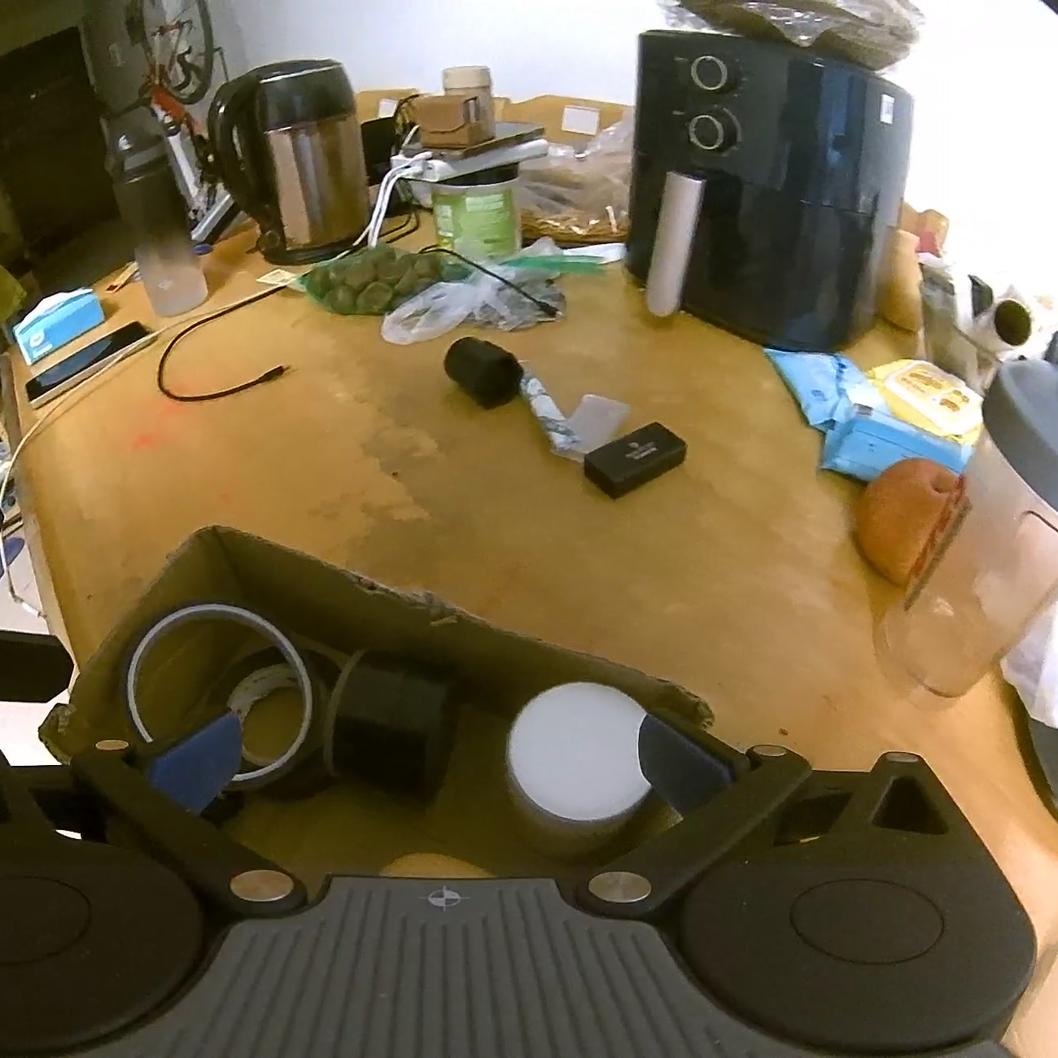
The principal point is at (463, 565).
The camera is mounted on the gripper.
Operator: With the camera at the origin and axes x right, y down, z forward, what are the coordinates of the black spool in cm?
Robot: (-2.0, 5.7, 22.3)
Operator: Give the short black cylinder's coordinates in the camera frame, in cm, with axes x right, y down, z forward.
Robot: (2.6, -13.6, 41.1)
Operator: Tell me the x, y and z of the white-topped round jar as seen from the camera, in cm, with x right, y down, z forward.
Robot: (4.5, 6.5, 19.5)
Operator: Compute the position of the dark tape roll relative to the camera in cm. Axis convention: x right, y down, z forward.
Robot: (-11.9, 3.8, 28.9)
